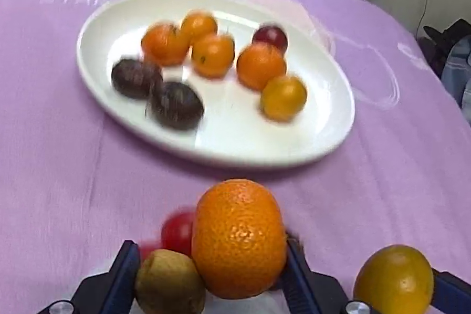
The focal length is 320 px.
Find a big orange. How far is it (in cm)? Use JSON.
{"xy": [240, 238], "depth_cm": 10.1}
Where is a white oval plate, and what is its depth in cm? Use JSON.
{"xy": [224, 138], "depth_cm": 24.5}
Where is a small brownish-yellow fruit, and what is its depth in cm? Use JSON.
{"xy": [170, 288], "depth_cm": 10.2}
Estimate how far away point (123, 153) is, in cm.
22.1
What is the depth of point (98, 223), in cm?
18.8
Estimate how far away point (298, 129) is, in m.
0.270
